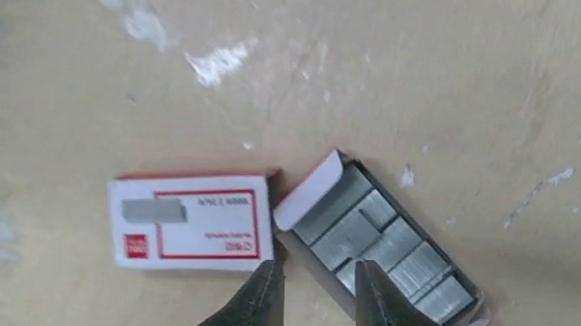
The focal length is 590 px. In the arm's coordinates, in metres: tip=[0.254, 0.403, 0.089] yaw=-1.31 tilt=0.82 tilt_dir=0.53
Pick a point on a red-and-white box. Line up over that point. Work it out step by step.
Red-and-white box: pixel (193, 216)
Spot straight below the gripper: (372, 235)
Offset right in the image ≈ -0.069 m
Offset up in the image ≈ 0.005 m
Image right, in the arm's axes = (cos(yaw), sin(yaw)) = (cos(-1.31), sin(-1.31)) = (0.258, -0.966)
Image up, in the arm's axes = (-sin(yaw), cos(yaw)) = (0.966, 0.258)
Move = offset right × image right + offset up × image up = -0.069 × (0.258, -0.966) + 0.005 × (0.966, 0.258) = (-0.013, 0.068) m
New position = tip + move = (0.254, 0.403) + (-0.013, 0.068) = (0.241, 0.471) m
Length of the move = √((-0.013)² + 0.068²) = 0.069 m
Lined up before the move (within 0.02 m)? 0.069 ≥ 0.02, so no
